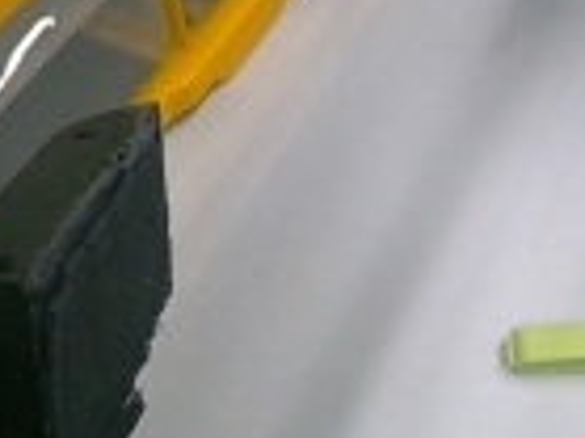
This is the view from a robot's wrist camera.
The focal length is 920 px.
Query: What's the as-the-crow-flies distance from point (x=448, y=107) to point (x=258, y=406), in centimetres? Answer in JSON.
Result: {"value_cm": 14.8}
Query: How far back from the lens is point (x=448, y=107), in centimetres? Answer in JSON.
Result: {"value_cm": 38.0}
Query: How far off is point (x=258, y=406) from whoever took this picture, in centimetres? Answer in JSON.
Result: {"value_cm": 31.6}
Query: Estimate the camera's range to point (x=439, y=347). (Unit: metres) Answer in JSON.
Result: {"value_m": 0.321}
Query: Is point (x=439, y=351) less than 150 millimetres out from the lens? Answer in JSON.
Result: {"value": false}
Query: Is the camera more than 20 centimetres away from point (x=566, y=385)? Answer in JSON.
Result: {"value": true}
